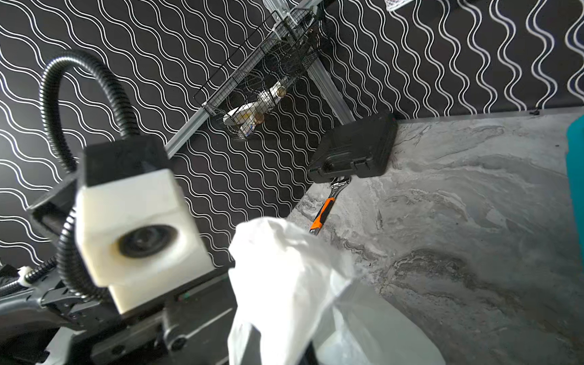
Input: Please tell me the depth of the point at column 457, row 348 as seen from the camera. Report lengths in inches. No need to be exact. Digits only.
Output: 12
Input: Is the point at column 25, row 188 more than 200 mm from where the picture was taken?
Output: Yep
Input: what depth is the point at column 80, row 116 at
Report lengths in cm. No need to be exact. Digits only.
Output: 49
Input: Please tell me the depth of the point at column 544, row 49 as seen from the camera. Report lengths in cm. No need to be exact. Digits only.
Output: 41
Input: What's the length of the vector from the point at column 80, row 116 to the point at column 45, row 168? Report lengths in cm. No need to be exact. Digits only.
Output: 13
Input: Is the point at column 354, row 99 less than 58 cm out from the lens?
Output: Nope
